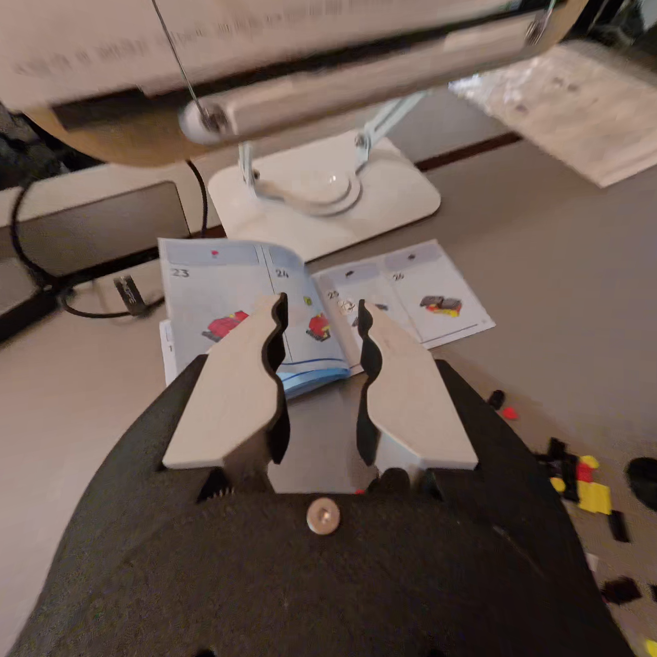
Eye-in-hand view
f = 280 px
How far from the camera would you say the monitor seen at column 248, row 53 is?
About 4.8 in

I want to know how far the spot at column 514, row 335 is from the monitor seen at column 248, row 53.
About 9.9 in

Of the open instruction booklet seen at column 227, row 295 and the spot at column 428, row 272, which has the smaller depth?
The open instruction booklet seen at column 227, row 295

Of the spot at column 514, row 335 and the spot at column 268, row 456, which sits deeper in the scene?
The spot at column 514, row 335

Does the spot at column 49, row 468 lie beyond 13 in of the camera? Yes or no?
No

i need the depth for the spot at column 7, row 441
About 7.8 in

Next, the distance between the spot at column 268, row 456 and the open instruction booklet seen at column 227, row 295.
About 5.8 in

